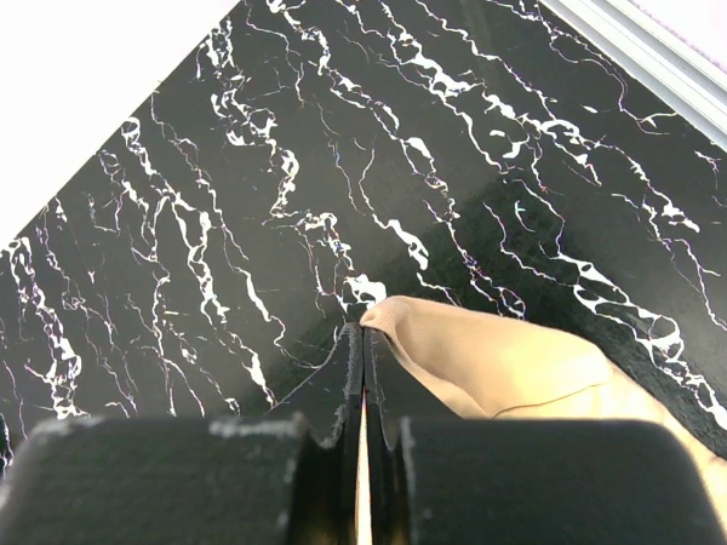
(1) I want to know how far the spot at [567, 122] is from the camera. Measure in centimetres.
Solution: 35.8 cm
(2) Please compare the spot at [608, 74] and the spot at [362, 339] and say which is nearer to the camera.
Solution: the spot at [362, 339]
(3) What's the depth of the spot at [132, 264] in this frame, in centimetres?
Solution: 50.4 cm
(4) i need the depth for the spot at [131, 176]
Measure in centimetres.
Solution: 52.9 cm
